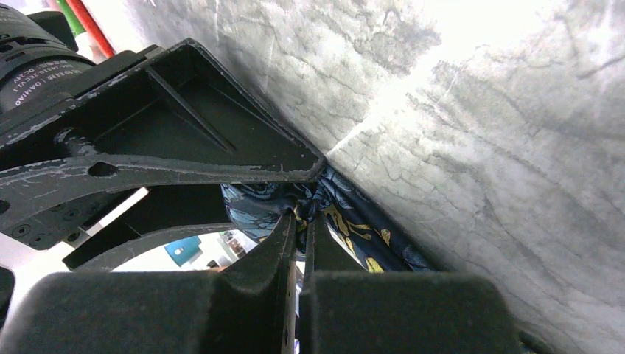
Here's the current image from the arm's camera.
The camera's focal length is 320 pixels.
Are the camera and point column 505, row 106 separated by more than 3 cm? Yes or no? yes
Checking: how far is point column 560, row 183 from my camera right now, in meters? approximately 0.061 m
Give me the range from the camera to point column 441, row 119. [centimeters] approximately 7.4 cm
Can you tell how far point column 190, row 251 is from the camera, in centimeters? approximately 267.8 cm
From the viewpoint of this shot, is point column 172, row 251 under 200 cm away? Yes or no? no
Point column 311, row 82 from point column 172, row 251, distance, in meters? approximately 2.892 m
